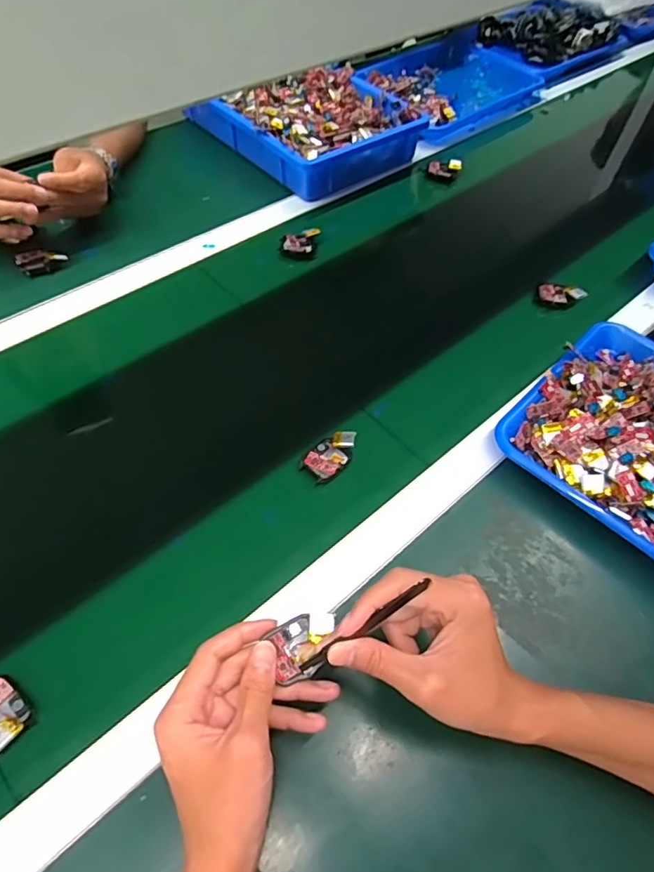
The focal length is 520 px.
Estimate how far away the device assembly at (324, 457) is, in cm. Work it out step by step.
Edges: (308, 473), (356, 432)
Actual size ~ 6.0 cm
Apparent size = sqrt((356 - 308)**2 + (473 - 432)**2) = 63 px
Distance from the camera = focal length * actual size / apparent size = 520 * 6.0 / 63 = 49.5 cm
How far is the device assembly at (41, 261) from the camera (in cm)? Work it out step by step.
Edges: (16, 266), (67, 257)
Actual size ~ 6.3 cm
Apparent size = sqrt((67 - 16)**2 + (266 - 257)**2) = 52 px
Distance from the camera = focal length * actual size / apparent size = 520 * 6.3 / 52 = 63.0 cm
